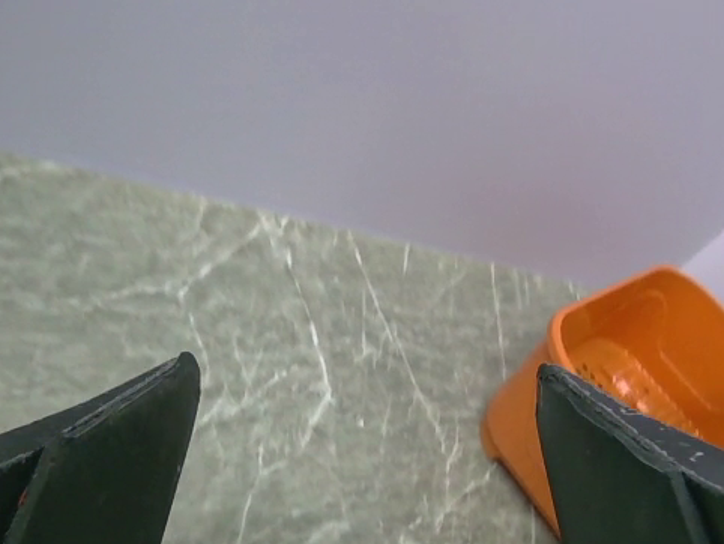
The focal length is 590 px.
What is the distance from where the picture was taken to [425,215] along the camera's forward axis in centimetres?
80.5

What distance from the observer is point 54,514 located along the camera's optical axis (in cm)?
8.7

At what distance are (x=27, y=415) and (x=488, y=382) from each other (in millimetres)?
488

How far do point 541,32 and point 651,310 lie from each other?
40.4 cm

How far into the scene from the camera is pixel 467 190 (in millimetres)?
782

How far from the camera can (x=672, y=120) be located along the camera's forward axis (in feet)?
2.451

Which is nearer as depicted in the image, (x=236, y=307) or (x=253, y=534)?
(x=253, y=534)

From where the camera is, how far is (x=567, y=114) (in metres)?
0.715

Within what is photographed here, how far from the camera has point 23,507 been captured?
0.080 m

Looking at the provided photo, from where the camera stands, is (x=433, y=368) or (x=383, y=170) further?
(x=383, y=170)

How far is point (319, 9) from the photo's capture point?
1.907 feet

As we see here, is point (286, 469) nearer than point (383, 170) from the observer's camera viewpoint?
Yes

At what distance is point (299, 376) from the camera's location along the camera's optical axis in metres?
0.597

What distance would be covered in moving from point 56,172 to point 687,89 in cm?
73.9

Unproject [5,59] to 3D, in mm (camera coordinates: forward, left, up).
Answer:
(571, 333, 198)

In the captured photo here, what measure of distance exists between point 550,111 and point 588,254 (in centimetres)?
30.0

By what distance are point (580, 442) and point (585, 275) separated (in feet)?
2.994

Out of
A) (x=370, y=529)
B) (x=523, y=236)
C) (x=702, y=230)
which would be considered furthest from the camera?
(x=702, y=230)

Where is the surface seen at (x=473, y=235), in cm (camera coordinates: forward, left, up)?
(84.7, -16.2, 5.3)

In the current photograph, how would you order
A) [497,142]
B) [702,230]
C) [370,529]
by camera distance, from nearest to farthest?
[370,529], [497,142], [702,230]

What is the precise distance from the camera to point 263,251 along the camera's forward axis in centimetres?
69.6

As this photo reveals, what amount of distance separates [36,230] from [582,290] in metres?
0.778

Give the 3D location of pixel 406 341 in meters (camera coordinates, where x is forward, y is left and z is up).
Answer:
(0.698, -0.053, -0.084)
